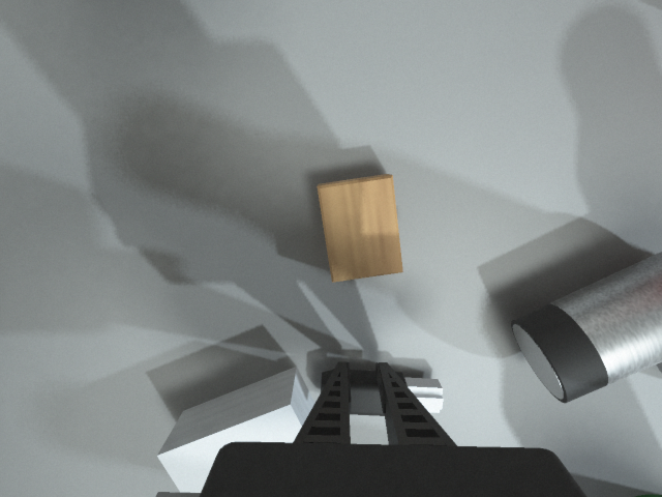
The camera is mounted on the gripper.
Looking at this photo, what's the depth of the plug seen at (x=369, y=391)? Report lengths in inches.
5.8 in
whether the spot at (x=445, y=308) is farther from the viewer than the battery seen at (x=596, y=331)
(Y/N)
Y
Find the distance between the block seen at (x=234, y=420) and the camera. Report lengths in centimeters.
14.0 cm
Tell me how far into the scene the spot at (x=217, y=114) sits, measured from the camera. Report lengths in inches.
5.4 in
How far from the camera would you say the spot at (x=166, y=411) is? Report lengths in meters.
0.165 m
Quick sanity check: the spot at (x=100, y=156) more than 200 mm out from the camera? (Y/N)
N
